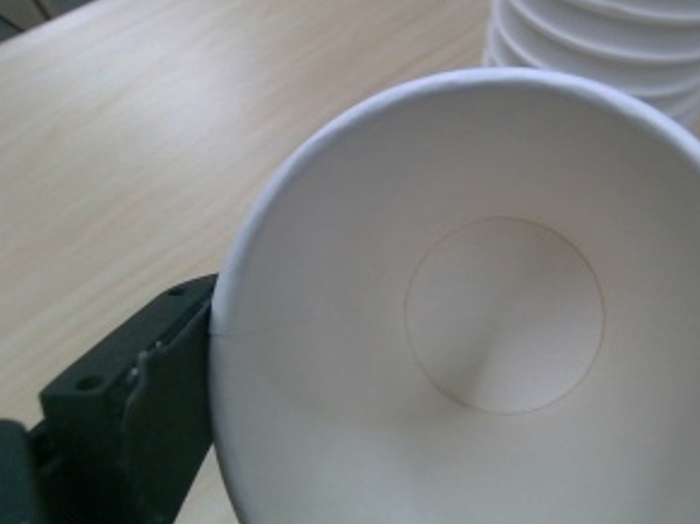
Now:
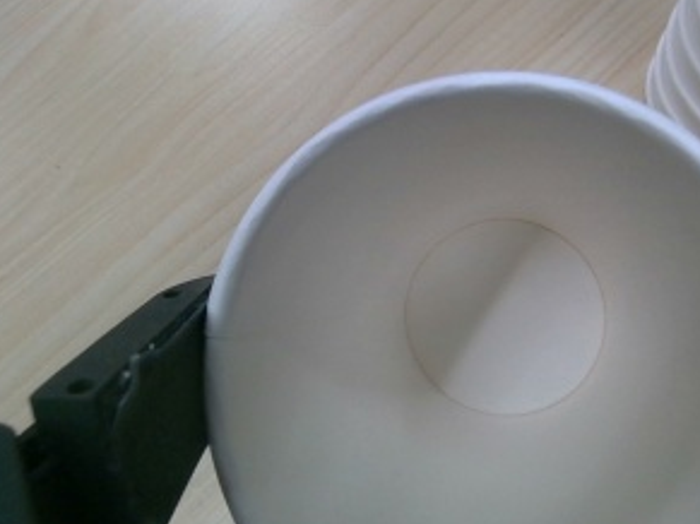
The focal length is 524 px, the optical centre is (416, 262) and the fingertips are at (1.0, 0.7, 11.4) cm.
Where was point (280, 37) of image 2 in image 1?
[206, 144]
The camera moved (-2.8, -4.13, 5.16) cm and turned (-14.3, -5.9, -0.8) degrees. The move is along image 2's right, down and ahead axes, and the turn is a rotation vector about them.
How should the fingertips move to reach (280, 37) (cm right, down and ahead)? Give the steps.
Match in image 1: (206, 144)
Lens distortion: small
Corrected for the turn = (206, 144) rotated by (14.3, 5.9, 0.8) degrees = (253, 0)
Shift in y = 0 - 37 = -37 px
Pixels from centre = 0 - 262 = -262 px
Depth = (focal length * move down - pixels from centre * move ahead) / shift = (524 * (-4.13) - (-262) * 5.16) / (-37) = (-2164.12 - (-1351.92)) / (-37) = -812.2 / (-37) = 22.0 cm
Right of the camera = (x - centre x) * depth / focal length = (280 - 416) * 22.0 / 524 = -5.7 cm
Down from the camera = (y - centre y) * depth / focal length = (37 - 262) * 22.0 / 524 = -9.4 cm
Offset = (right, down, depth) - fingertips = (-5.7, -9.4, 22.0) - (1.0, 0.7, 11.4) = (-6.7, -10.1, 10.6) cm
If I closed now, would that point be between the fingertips? no
